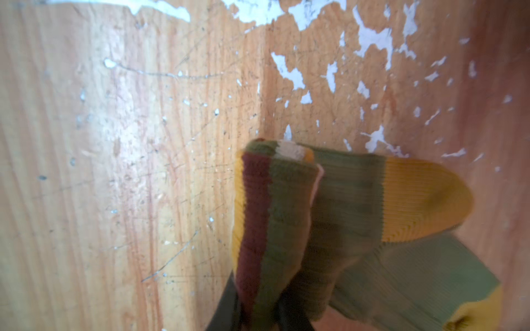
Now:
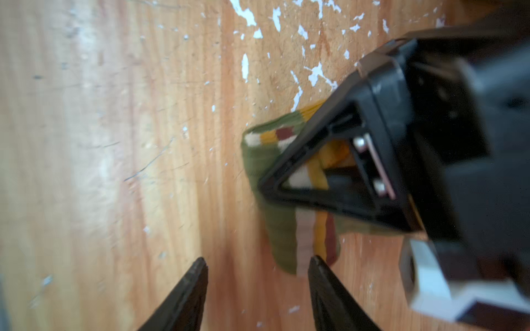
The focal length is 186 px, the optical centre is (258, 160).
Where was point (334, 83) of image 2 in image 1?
[396, 148]
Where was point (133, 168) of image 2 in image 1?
[150, 268]
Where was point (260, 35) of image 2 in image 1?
[309, 100]
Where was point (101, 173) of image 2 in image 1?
[115, 276]
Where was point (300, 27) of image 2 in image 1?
[360, 84]
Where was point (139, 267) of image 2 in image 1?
out of view
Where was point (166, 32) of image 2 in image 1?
[193, 109]
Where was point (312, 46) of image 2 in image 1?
[374, 106]
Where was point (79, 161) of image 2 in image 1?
[91, 265]
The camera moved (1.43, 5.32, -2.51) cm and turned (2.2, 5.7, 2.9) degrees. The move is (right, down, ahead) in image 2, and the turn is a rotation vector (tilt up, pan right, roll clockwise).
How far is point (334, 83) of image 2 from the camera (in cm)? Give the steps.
Same point in image 1: (396, 148)
Lens distortion: small
With the camera's turn undone = (396, 148) rotated by (-2.2, -5.7, -2.9) degrees = (368, 150)
Shift in y = 150 - 83 = 67 px
Pixels from centre = 150 - 160 = -10 px
Depth = (focal length * move down - pixels from centre * move ahead) / shift = (186 * 5.32 - (-10) * (-2.51)) / 67 = (989.52 - 25.1) / 67 = 964.42 / 67 = 14.4 cm
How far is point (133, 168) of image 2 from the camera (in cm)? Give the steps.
Same point in image 1: (150, 268)
Lens distortion: small, but non-square pixels can throw off triangulation
Depth by eye ~ 11.2 cm
